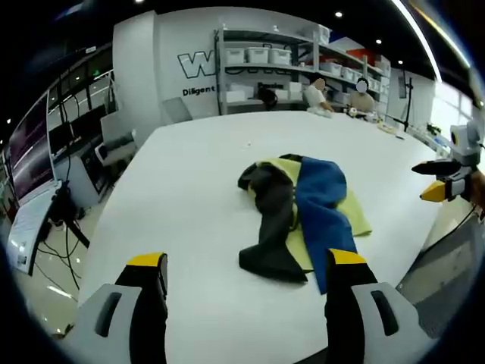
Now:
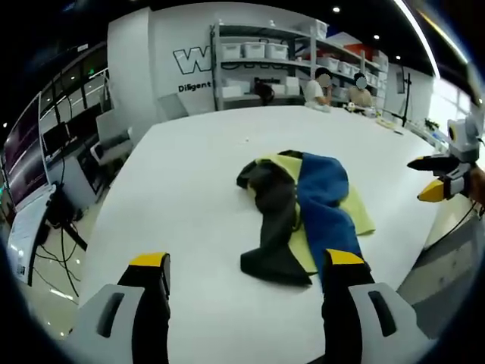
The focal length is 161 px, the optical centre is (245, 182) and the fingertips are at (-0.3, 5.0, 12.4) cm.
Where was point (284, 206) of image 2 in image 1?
[282, 207]
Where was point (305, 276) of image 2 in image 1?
[302, 273]
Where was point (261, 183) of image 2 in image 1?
[260, 185]
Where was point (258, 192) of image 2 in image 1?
[258, 194]
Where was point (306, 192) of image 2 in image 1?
[304, 194]
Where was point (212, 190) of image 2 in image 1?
[214, 191]
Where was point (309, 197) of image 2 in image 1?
[307, 198]
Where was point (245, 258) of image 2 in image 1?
[244, 256]
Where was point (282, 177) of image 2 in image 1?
[281, 179]
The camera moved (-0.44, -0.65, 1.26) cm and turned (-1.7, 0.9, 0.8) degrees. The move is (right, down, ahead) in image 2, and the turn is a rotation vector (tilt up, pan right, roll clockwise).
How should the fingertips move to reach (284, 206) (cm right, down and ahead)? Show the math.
In image 1: (282, 207)
Lens distortion: small
With the camera's turn undone = (282, 207) rotated by (1.7, -0.9, -0.8) degrees = (280, 202)
Disparity in x = 280 - 284 = -4 px, too small to triangulate
Depth by eye ≈ 24.7 cm
Right of the camera ≈ 6.1 cm
Down from the camera ≈ 3.9 cm
From the fingertips = (right, down, depth) - fingertips = (6.1, 3.9, 24.7) - (-0.3, 5.0, 12.4) = (6.4, -1.1, 12.3) cm
Would closing now pinch that exact spot? no
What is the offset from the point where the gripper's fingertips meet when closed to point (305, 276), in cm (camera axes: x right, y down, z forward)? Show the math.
In image 1: (302, 273)
Lens distortion: too large to triangulate
Depth by eye ≈ 16.8 cm
Right of the camera ≈ 7.6 cm
Down from the camera ≈ 11.9 cm
From the fingertips = (right, down, depth) - fingertips = (7.6, 11.9, 16.8) - (-0.3, 5.0, 12.4) = (7.9, 6.9, 4.4) cm
Would closing now pinch that exact spot? no
